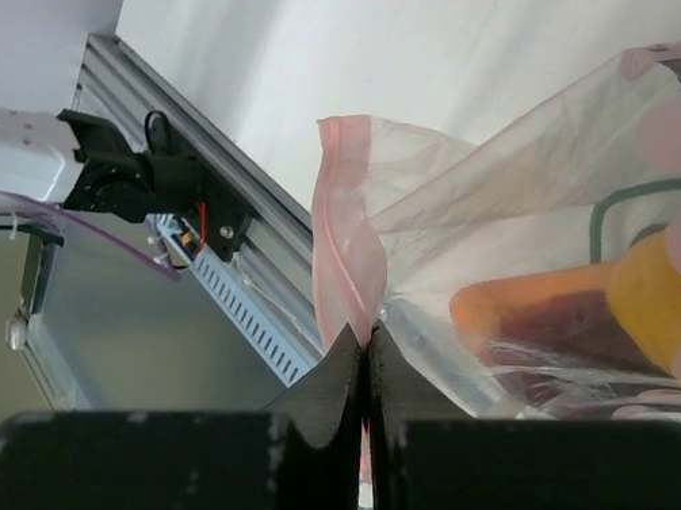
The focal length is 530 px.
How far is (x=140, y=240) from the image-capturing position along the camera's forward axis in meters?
0.688

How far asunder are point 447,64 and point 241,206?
248 mm

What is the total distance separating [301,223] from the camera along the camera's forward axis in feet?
1.650

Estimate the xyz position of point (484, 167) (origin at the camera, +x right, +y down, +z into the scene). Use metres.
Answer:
(0.101, -0.062, 0.371)

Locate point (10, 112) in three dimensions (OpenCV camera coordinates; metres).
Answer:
(-0.266, -0.115, 0.441)

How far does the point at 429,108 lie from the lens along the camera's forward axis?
0.403 metres

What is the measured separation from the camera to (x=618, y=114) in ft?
1.079

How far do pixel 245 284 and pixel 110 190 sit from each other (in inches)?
6.18

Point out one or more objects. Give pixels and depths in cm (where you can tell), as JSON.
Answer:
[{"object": "metal rail", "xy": [253, 180], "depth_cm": 53.8}, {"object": "pink zipper", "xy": [343, 242]}]

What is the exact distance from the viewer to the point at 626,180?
33.3 cm

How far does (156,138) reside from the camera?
0.614 meters

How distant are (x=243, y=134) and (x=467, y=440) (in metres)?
0.537

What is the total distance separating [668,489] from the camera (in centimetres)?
3.7

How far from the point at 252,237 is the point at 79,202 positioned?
161 mm

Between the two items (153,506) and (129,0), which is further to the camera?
(129,0)

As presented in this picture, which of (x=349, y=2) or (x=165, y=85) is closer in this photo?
(x=349, y=2)

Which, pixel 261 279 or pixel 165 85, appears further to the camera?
pixel 165 85

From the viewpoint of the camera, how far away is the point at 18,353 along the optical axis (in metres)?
0.971
